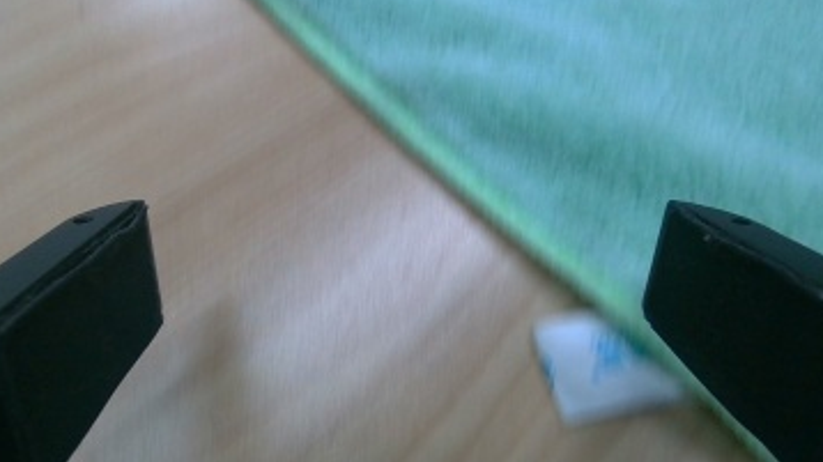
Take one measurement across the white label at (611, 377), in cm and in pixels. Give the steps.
True span ≈ 2.1 cm
Opposite edges: (597, 315), (620, 413)
Span in pixels = √((620 - 597)² + (413 - 315)²) = 101 px
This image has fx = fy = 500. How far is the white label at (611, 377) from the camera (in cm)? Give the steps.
Distance = focal length × true span / span in pixels = 500 × 2.1 / 101 = 10.4 cm
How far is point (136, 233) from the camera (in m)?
0.080
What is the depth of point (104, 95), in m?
0.143
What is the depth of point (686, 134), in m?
0.135
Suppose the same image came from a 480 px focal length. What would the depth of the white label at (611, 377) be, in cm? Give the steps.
Distance = focal length × true span / span in pixels = 480 × 2.1 / 101 = 10.0 cm
